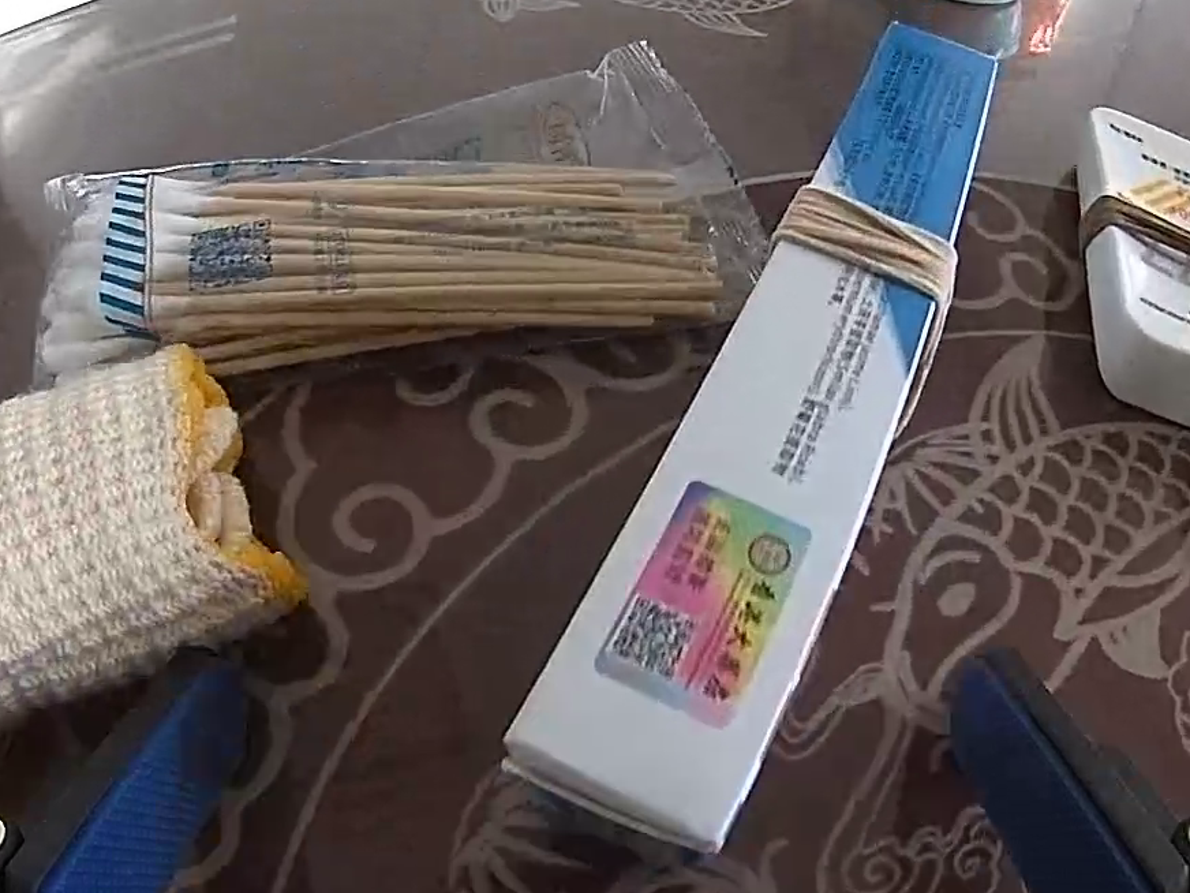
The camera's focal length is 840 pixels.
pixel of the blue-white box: (759, 432)
